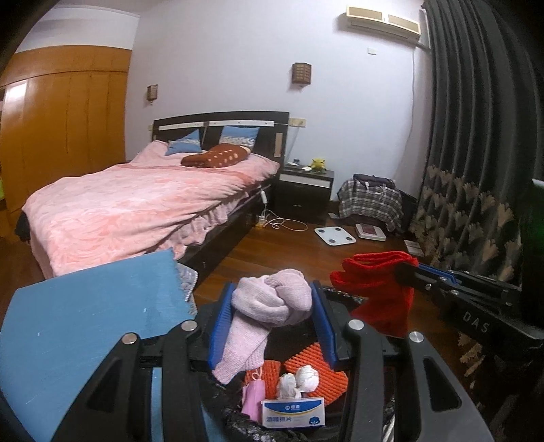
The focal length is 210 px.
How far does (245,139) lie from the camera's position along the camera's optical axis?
1906 mm

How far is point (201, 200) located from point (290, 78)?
167.1 centimetres

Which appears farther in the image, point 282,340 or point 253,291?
point 282,340

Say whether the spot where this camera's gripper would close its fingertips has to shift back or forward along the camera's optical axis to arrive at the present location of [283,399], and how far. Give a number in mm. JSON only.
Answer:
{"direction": "forward", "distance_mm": 144}

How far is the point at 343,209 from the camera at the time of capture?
6.077ft

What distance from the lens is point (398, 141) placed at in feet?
5.477

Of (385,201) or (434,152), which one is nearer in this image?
(434,152)

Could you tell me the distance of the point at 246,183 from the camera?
1.397 metres

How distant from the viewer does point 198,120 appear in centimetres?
213.6

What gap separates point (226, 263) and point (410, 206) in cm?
173.5

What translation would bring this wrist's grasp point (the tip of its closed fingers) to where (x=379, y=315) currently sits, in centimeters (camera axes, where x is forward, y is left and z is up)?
(2.9, -9.8, -4.1)

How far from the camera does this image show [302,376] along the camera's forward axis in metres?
0.312

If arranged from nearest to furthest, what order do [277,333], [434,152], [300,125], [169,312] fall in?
1. [169,312]
2. [277,333]
3. [434,152]
4. [300,125]

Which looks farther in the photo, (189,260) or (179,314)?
(189,260)

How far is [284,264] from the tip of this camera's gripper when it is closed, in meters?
1.229

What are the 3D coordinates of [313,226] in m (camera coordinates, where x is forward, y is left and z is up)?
(1.872, -0.375, 0.048)

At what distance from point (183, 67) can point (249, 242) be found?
2.468 metres

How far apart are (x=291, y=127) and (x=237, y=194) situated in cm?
110.6

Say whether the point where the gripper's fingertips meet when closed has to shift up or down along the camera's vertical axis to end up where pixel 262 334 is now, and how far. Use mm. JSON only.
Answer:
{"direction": "down", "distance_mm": 21}

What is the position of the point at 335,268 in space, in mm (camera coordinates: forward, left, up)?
(1324, -418, -246)

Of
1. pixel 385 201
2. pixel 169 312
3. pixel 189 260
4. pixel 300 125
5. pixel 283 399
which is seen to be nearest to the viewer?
pixel 283 399

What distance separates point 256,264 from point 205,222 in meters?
0.439

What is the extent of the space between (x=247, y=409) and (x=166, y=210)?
800mm

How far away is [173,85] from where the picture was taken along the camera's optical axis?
2041mm

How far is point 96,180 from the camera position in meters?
1.161

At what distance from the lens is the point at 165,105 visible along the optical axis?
2.193m

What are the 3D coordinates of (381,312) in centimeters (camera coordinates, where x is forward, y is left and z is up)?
(16.0, -9.9, -7.3)
